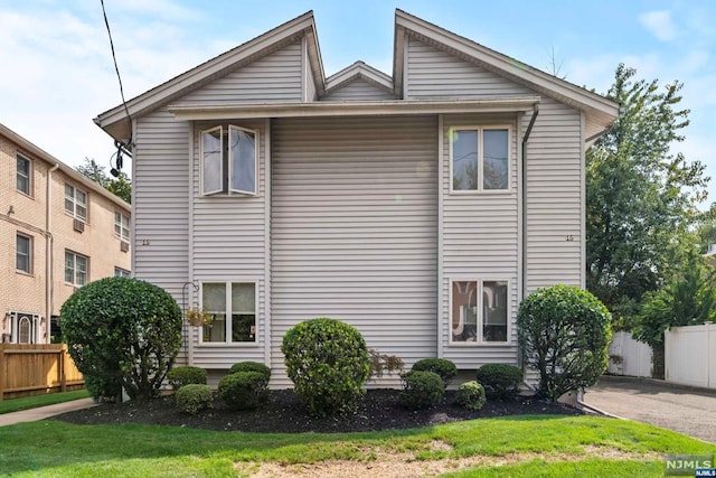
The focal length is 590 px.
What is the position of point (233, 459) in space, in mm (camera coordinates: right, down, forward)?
(-1497, 2644, 7074)

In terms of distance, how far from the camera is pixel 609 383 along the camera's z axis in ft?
66.4

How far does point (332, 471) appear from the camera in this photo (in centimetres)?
687

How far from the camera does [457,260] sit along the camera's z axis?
12023 mm

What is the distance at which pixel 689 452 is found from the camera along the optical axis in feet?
23.6

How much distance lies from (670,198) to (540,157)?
56.1 feet

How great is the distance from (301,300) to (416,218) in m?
2.95

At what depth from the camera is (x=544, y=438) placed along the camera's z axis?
7.69 metres

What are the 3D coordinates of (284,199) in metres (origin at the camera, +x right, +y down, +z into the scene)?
(-1.55, -0.83, 12.46)

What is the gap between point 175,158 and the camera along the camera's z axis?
12.5m

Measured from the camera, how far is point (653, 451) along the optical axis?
24.0 feet

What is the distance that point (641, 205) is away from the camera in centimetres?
2506

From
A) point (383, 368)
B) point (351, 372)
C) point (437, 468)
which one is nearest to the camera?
point (437, 468)

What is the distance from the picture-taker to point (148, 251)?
40.4ft

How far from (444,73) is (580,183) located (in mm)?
3631

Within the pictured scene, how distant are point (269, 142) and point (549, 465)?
816cm

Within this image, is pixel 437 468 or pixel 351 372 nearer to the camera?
pixel 437 468

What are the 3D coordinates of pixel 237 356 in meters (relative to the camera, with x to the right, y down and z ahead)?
(-2.43, 2.38, 11.93)

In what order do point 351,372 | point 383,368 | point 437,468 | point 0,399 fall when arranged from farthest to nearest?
point 0,399, point 383,368, point 351,372, point 437,468

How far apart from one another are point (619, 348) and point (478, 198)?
14.9 metres

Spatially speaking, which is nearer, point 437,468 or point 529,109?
point 437,468

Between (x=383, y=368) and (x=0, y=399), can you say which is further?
(x=0, y=399)

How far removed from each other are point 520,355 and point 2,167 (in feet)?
52.8
